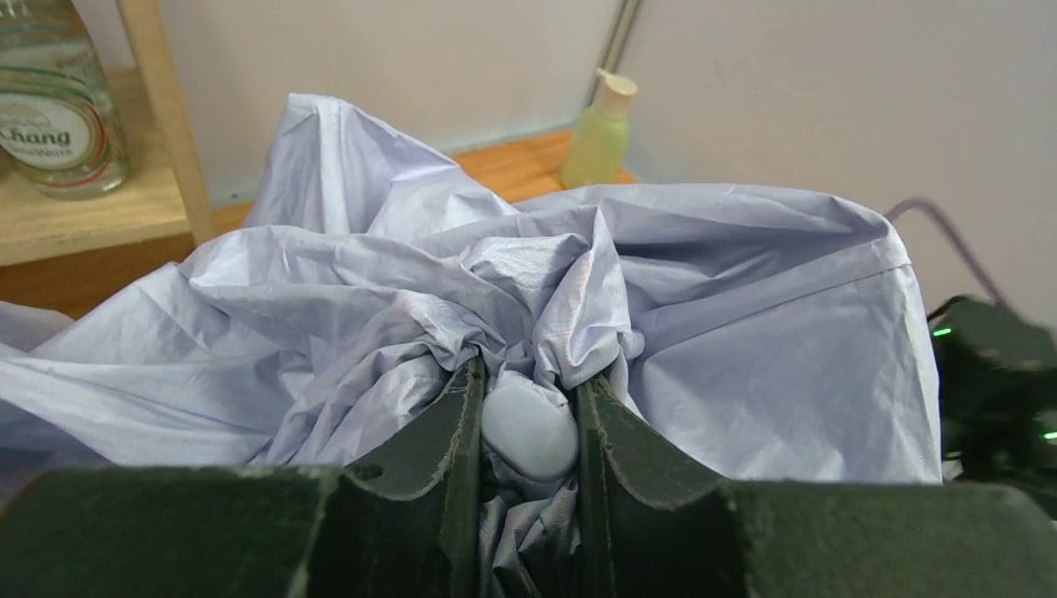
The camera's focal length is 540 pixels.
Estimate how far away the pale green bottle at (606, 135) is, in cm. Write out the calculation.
True size ≈ 8.0 cm
Edges: (575, 125), (627, 143)
Apparent size = √((627 − 575)² + (143 − 125)²) = 55 px
Depth = focal length × true size ÷ apparent size = 540 × 8.0 ÷ 55 = 78.5 cm
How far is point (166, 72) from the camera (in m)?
0.295
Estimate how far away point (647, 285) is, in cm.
16.1
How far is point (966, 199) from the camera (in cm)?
62.3
